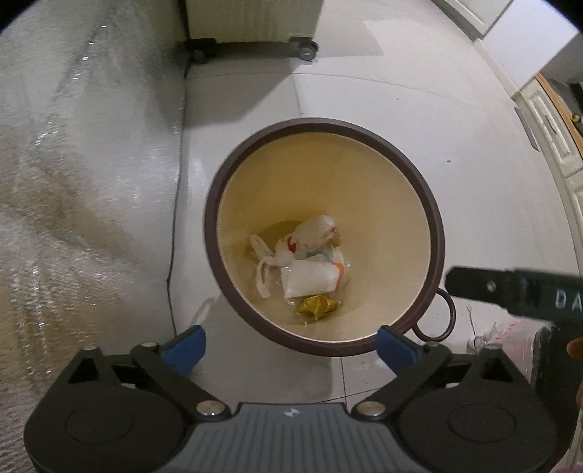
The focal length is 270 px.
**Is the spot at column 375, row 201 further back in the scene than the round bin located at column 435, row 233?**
yes

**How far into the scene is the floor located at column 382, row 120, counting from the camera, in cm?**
~60.3 centimeters

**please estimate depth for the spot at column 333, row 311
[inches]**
~18.1 inches

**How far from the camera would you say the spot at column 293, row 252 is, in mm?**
~466 millimeters

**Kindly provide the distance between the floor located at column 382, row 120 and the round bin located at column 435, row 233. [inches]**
~19.2 inches

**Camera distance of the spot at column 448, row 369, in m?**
~0.079 meters

